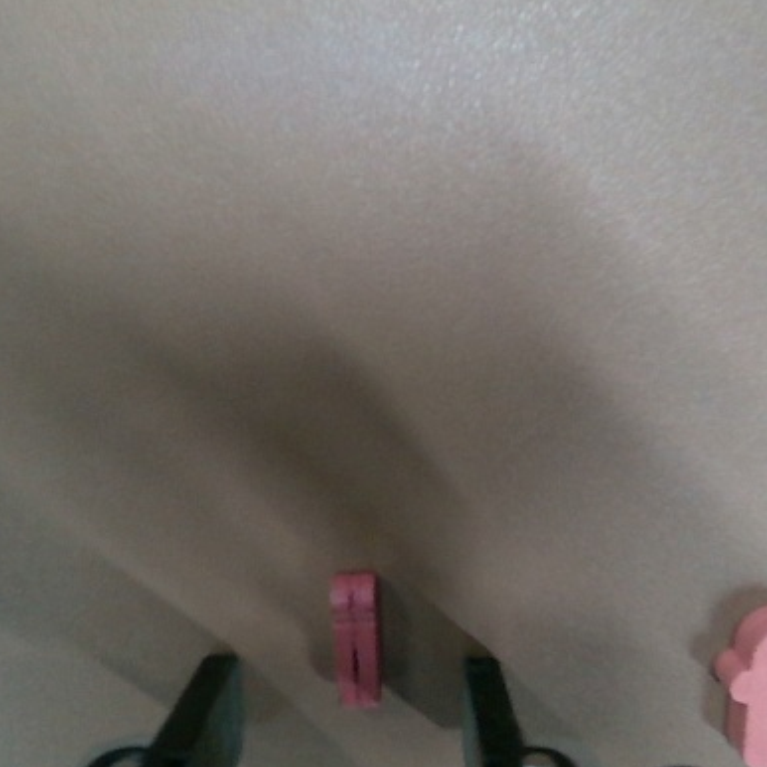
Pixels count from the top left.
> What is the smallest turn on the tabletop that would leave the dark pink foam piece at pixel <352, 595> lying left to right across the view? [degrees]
87
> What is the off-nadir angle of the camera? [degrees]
16
